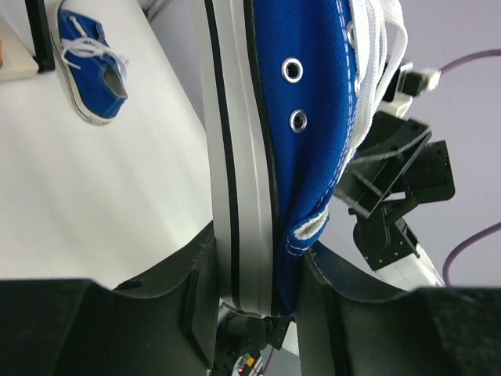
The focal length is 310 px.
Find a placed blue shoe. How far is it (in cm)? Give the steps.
Pixel: (95, 70)
Endpoints: (63, 69), (114, 51)
Apparent span = sqrt((114 - 63)^2 + (69 - 51)^2) = 54 px
Actual span: about 8.6 cm
Distance from the camera = focal length * actual span / apparent span = 310 * 8.6 / 54 = 49.4 cm
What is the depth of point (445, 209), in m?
0.637
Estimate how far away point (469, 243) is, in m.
0.633
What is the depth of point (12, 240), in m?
0.357
